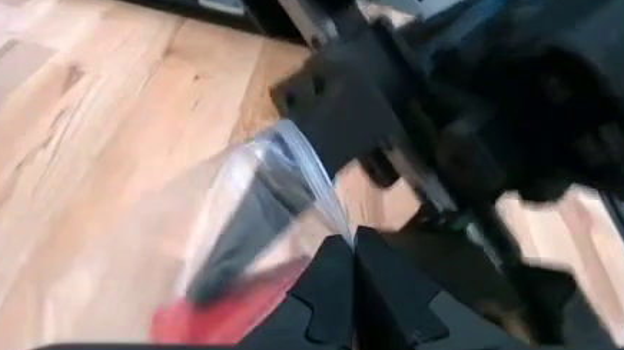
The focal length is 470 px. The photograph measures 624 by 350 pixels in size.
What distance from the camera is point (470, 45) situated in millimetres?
143

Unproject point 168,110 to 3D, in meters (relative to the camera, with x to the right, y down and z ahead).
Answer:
(-0.127, -0.057, 0.406)

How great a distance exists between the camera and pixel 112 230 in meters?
0.303

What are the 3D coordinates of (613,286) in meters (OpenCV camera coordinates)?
(0.248, 0.092, 0.382)

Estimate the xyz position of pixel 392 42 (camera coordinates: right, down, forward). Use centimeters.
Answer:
(2.5, -4.1, 14.3)

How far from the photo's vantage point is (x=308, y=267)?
8.3 cm

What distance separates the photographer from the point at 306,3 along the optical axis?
0.479ft

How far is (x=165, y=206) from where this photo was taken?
1.076 ft

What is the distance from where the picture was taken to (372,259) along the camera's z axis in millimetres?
87

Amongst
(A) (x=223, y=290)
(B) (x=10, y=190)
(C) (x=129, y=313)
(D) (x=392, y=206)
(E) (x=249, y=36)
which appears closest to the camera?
(A) (x=223, y=290)

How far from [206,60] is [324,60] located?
0.368m

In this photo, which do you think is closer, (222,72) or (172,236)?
(172,236)

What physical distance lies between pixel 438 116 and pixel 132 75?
36.0 centimetres

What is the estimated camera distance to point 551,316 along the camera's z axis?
5.82 inches

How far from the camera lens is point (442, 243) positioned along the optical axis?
0.505ft

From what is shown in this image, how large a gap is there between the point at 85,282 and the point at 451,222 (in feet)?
0.718

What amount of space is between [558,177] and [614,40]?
4.7cm

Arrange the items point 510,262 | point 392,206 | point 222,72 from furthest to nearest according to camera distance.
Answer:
point 222,72
point 392,206
point 510,262

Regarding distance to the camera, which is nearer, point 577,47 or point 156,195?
point 577,47

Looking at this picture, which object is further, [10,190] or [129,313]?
[10,190]

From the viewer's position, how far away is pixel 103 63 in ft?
1.421

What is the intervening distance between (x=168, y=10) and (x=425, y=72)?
1.504 ft

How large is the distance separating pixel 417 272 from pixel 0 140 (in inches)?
13.99
